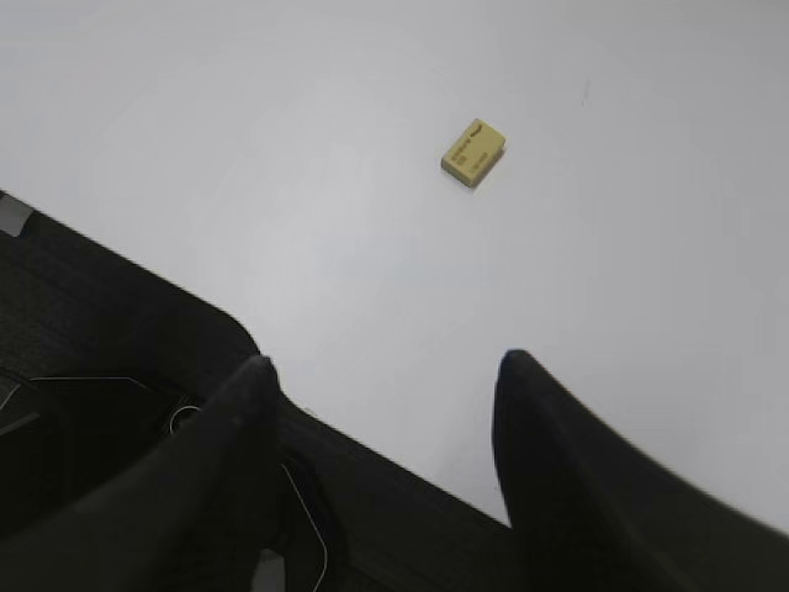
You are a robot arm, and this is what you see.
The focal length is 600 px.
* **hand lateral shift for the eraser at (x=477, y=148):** right by 5 cm
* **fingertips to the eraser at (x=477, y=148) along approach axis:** 23 cm
